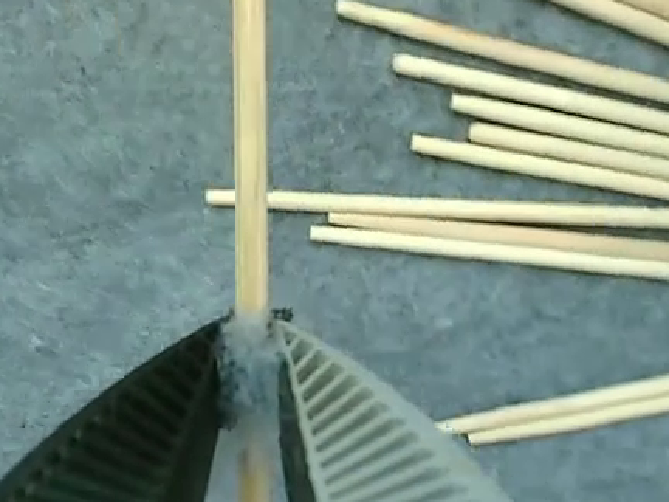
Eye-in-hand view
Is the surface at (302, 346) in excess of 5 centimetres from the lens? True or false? True.
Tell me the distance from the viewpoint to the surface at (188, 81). About 20.2 centimetres.
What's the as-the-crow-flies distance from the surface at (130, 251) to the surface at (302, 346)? About 11.4 centimetres.
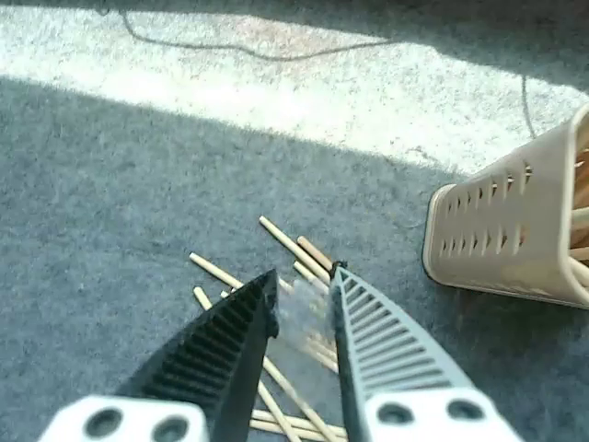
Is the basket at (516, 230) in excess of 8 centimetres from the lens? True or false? True.
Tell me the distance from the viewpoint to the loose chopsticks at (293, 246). About 29.3 centimetres.
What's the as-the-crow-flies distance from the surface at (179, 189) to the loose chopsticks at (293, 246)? About 9.4 centimetres.
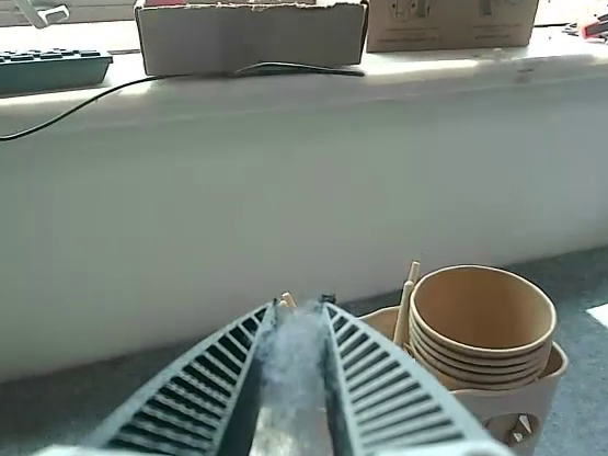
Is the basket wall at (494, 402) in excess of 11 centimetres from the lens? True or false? True.
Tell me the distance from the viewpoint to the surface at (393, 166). About 52.6 centimetres.
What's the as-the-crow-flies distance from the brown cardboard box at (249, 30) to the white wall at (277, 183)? About 14.9 centimetres.
